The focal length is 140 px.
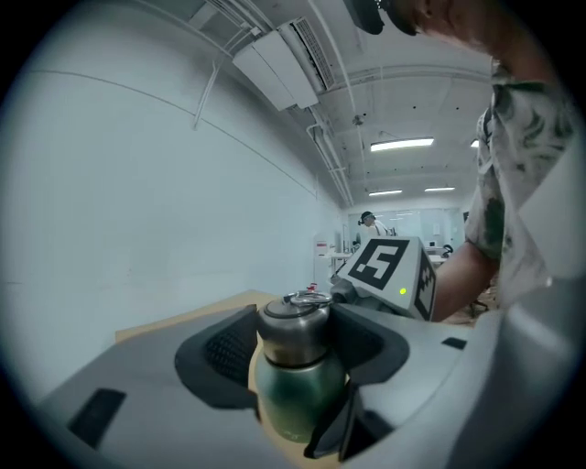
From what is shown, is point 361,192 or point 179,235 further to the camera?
point 361,192

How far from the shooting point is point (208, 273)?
86.9cm

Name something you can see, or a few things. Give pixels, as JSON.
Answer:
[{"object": "steel lid", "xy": [293, 327]}]

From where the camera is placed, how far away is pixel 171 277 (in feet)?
2.121

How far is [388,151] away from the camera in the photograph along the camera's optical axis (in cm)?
327.2

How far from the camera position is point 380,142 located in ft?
6.735

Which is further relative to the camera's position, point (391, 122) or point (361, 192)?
point (361, 192)

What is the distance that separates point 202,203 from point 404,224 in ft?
21.810

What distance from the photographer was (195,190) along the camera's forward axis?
2.658ft

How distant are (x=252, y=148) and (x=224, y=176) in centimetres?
53.6

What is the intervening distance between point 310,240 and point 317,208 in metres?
0.860

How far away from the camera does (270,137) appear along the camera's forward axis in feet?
5.225

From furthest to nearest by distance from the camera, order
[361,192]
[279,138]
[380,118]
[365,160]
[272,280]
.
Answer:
[361,192]
[365,160]
[380,118]
[279,138]
[272,280]

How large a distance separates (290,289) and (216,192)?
151.3cm

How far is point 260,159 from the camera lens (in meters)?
1.425

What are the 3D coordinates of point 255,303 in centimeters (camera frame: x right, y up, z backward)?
(-25.8, -47.4, -88.4)

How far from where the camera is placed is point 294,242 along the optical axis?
79.85 inches

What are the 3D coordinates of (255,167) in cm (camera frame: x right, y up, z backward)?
(-38.6, 72.8, -135.9)
